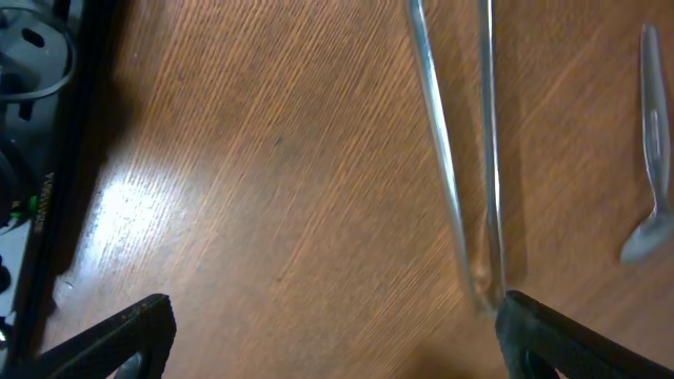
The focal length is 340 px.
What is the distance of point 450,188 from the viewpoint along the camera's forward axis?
0.648ft

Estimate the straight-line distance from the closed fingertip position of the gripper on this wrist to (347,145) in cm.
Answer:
11.6

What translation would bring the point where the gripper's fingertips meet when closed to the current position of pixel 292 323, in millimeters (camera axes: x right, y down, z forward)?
(-32, 61, 148)

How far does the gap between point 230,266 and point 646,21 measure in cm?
26.5

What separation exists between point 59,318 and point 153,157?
6.60 inches

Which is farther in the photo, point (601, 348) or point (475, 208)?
point (475, 208)

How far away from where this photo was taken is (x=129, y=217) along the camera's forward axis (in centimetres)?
22.5

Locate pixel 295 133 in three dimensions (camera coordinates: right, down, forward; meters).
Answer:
(-0.025, -0.033, 0.195)

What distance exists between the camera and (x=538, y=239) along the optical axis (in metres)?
0.203

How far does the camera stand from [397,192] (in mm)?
201

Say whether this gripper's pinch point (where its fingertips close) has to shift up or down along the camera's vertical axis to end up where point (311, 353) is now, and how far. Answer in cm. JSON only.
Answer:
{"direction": "down", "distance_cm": 8.6}

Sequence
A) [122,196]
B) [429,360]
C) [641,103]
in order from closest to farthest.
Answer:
[641,103]
[122,196]
[429,360]

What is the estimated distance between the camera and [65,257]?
0.241 meters

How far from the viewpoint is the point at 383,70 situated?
0.586 feet

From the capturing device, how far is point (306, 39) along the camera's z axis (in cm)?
17.7

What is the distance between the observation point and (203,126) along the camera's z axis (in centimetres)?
19.8

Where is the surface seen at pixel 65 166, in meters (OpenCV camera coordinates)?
(-0.169, -0.015, 0.209)

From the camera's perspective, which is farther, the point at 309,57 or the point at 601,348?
the point at 309,57

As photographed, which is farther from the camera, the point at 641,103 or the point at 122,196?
the point at 122,196

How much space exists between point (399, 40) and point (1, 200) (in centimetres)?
22.2

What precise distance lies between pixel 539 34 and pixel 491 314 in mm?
169

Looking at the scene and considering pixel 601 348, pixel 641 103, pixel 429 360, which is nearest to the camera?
pixel 601 348

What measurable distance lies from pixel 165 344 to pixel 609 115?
22.1 centimetres

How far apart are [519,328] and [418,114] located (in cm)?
12.6

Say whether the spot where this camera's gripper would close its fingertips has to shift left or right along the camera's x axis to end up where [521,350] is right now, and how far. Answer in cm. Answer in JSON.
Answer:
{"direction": "right", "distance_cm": 4.6}

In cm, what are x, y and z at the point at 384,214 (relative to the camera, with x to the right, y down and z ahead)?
(2.8, 1.4, 20.7)

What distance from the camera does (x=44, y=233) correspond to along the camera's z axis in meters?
0.221
